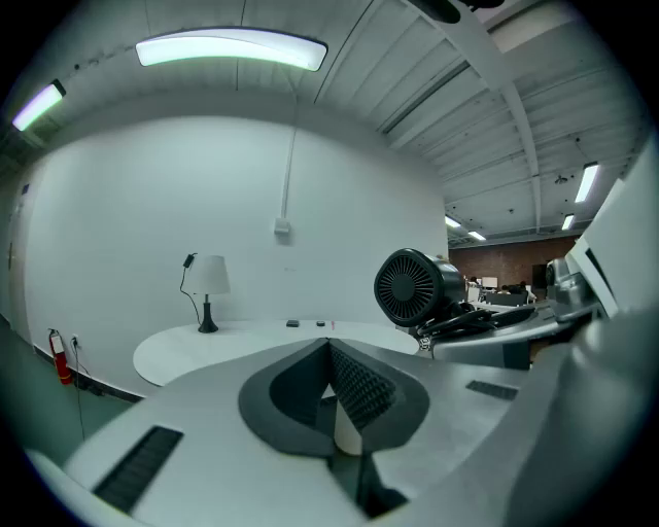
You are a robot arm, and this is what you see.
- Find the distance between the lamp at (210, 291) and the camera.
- About 0.534 m from the camera.
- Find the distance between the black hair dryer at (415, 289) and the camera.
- About 0.115 m from the camera.
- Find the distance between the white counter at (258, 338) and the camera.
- About 0.611 m from the camera.
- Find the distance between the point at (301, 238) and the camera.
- About 0.970 m from the camera.
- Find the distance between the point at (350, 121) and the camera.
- About 1.200 m from the camera.
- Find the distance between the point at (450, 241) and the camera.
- About 5.059 m from the camera.
